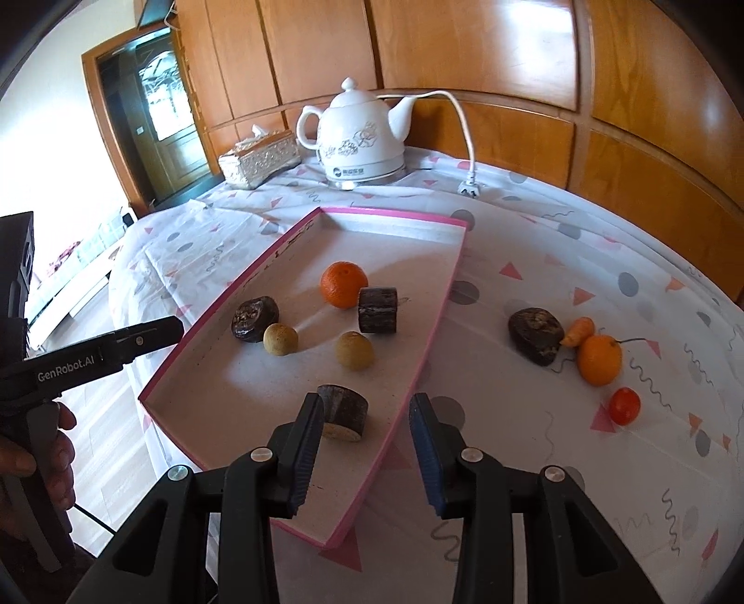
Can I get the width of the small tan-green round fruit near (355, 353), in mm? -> Approx. 26 millimetres.
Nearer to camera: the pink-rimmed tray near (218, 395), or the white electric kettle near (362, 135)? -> The pink-rimmed tray.
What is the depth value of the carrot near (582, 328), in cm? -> Approx. 18.4 centimetres.
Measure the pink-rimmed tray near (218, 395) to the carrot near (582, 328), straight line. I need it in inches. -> Approx. 11.8 inches.
